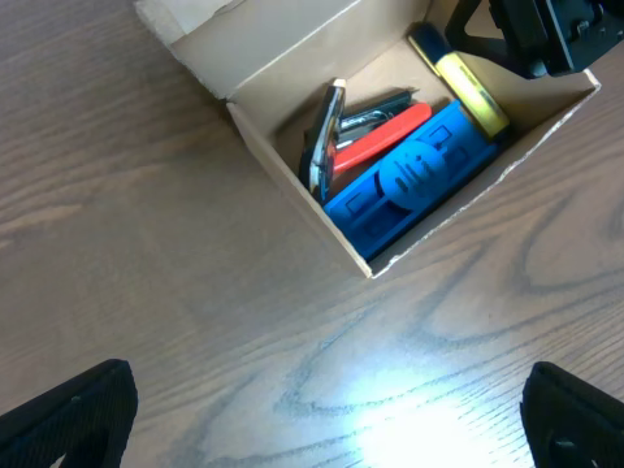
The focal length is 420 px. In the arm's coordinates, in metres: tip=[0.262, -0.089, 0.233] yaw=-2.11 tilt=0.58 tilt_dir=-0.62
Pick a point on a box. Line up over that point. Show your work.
Box: pixel (268, 51)
Spot straight below the gripper: (307, 314)
Error right in the picture ≈ -0.028 m
Error up in the picture ≈ 0.162 m
Picture right, in the arm's axes = (cos(yaw), sin(yaw)) = (cos(-2.11), sin(-2.11)) = (-0.513, -0.858)
Picture up, in the arm's axes = (-sin(yaw), cos(yaw)) = (0.858, -0.513)
Move = error right × picture right + error up × picture up = -0.028 × (-0.513, -0.858) + 0.162 × (0.858, -0.513) = (0.153, -0.059) m
Goal = tip + move = (0.262, -0.089) + (0.153, -0.059) = (0.415, -0.148) m
Length of the move = √(0.153² + (-0.059)²) = 0.164 m
Lined up before the move (within 0.02 m)? 0.164 ≥ 0.02, so no
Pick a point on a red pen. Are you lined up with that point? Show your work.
Red pen: pixel (407, 121)
Spot straight below the gripper: (307, 314)
Error right in the picture ≈ 0.075 m
Error up in the picture ≈ 0.152 m
Picture right, in the arm's axes = (cos(yaw), sin(yaw)) = (cos(-2.11), sin(-2.11)) = (-0.513, -0.858)
Picture up, in the arm's axes = (-sin(yaw), cos(yaw)) = (0.858, -0.513)
Move = error right × picture right + error up × picture up = 0.075 × (-0.513, -0.858) + 0.152 × (0.858, -0.513) = (0.092, -0.142) m
Goal = tip + move = (0.262, -0.089) + (0.092, -0.142) = (0.354, -0.231) m
Length of the move = √(0.092² + (-0.142)²) = 0.169 m
Lined up (within 0.02 m)? 0.169 ≥ 0.02, so no
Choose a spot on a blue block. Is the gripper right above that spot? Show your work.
Blue block: pixel (410, 181)
Spot straight below the gripper: (307, 314)
Error right in the picture ≈ 0.076 m
Error up in the picture ≈ 0.103 m
Picture right, in the arm's axes = (cos(yaw), sin(yaw)) = (cos(-2.11), sin(-2.11)) = (-0.513, -0.858)
Picture up, in the arm's axes = (-sin(yaw), cos(yaw)) = (0.858, -0.513)
Move = error right × picture right + error up × picture up = 0.076 × (-0.513, -0.858) + 0.103 × (0.858, -0.513) = (0.049, -0.118) m
Goal = tip + move = (0.262, -0.089) + (0.049, -0.118) = (0.311, -0.207) m
Length of the move = √(0.049² + (-0.118)²) = 0.128 m
Lined up (within 0.02 m)? 0.128 ≥ 0.02, so no
